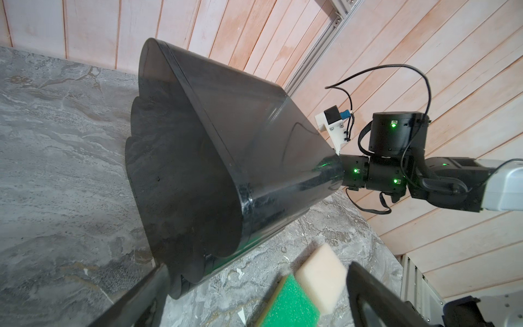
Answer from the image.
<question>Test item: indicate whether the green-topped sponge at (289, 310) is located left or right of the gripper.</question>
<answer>Right, I think.</answer>
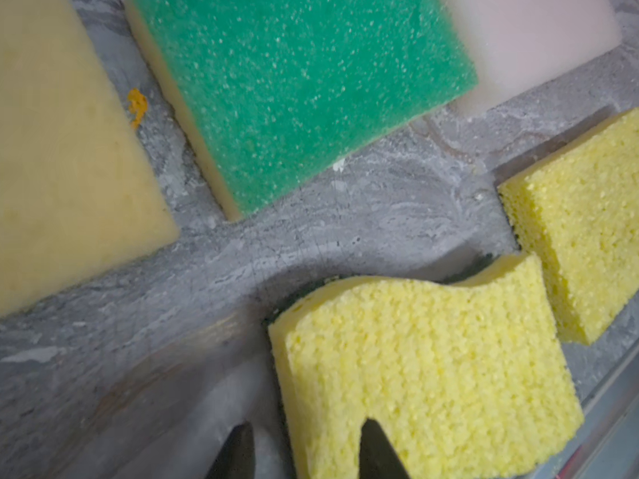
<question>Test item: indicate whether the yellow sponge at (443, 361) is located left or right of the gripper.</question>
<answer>Right, I think.</answer>
